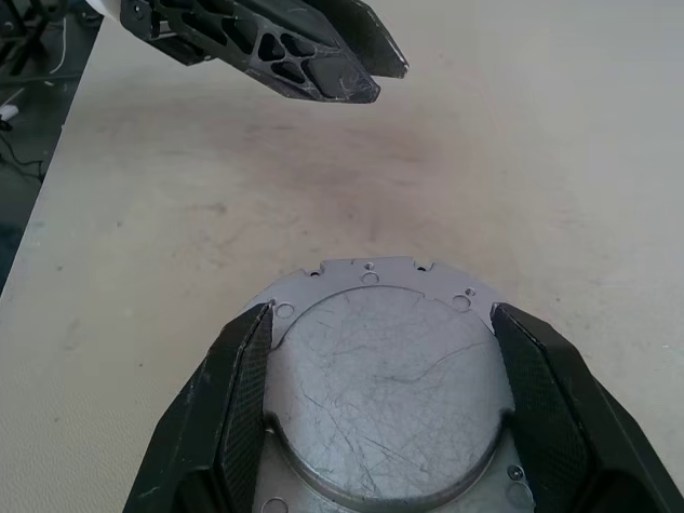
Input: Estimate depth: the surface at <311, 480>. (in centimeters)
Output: 8.1 cm
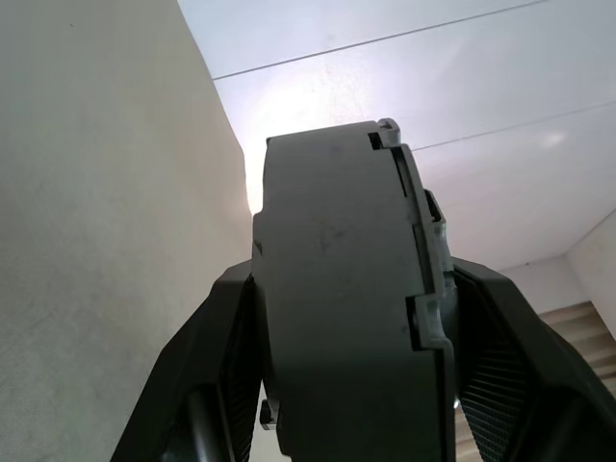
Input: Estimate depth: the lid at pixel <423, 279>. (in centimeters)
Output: 7.0 cm
